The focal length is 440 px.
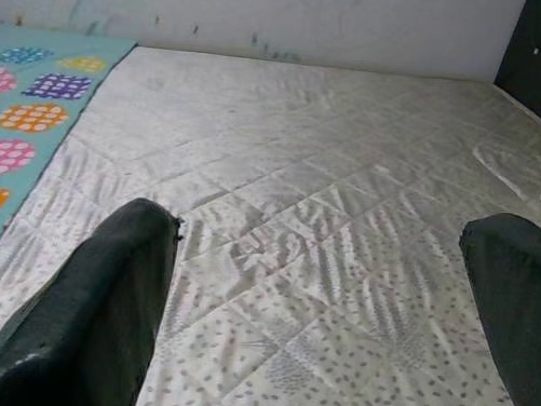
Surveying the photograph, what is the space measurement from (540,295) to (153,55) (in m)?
1.34

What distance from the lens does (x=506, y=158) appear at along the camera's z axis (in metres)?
1.01

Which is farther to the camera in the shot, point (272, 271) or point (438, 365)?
point (272, 271)

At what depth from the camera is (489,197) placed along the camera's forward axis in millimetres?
855

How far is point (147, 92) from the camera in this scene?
1.06m

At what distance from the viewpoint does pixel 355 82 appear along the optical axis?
1316mm

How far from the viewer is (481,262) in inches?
3.74

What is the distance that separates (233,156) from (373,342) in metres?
0.47

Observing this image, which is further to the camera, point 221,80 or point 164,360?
point 221,80

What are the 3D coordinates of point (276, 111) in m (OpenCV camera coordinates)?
(0.017, -0.217, 1.061)

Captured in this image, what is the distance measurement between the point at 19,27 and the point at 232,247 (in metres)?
1.09

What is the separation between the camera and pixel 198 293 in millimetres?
561

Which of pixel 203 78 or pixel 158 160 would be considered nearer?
pixel 158 160

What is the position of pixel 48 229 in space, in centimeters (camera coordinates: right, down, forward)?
(-31.2, 3.8, 63.2)

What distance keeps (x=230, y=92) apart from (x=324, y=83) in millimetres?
301

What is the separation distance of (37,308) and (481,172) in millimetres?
1006

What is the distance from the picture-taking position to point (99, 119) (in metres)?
0.93

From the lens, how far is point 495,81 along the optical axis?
1.45 metres

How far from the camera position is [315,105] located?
113.2 centimetres

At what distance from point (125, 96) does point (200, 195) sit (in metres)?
0.43

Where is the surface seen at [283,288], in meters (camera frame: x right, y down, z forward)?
(0.018, 0.114, 0.584)

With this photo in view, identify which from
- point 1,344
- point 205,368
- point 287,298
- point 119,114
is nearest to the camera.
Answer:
point 1,344

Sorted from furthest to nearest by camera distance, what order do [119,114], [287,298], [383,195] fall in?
1. [119,114]
2. [383,195]
3. [287,298]
